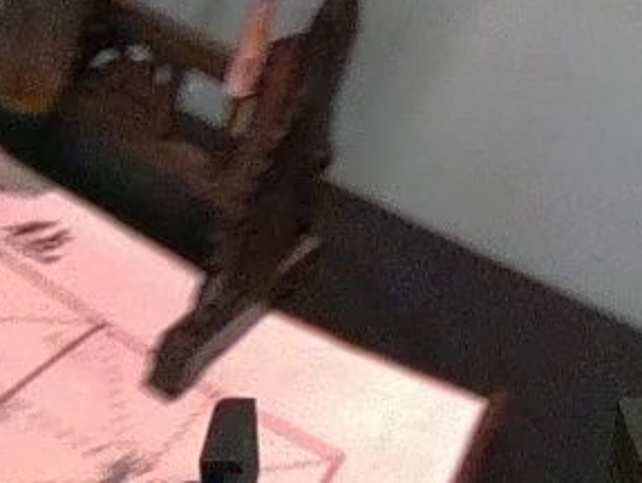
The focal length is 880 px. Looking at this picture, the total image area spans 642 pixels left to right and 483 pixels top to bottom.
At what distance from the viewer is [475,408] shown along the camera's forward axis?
34.7 cm

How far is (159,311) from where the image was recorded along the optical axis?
349mm

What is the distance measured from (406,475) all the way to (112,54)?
189 millimetres

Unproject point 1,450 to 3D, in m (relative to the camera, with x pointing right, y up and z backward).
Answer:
(-0.096, -0.063, -0.283)

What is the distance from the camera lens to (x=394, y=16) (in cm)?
41.3

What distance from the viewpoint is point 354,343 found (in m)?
0.363

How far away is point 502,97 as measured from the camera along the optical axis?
0.409 meters

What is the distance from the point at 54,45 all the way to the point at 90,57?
0.022m

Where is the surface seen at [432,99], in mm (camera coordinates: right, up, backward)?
(55, 69, -423)

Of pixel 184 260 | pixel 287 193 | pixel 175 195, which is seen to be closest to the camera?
pixel 287 193

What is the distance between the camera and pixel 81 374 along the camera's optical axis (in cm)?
31.5

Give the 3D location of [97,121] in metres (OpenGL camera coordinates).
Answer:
(-0.086, 0.047, -0.347)

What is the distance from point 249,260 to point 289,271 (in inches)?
1.88

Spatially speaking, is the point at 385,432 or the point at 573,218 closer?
the point at 385,432

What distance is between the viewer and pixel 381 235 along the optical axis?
0.433 metres

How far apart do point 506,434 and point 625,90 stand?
0.531ft

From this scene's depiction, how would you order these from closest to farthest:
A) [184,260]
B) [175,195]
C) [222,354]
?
[222,354] → [184,260] → [175,195]

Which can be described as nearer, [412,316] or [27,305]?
[27,305]

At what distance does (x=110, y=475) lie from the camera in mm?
287

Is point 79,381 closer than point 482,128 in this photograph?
Yes

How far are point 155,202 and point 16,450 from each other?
0.145 m

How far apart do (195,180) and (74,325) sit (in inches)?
2.66

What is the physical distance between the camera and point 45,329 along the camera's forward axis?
12.82 inches
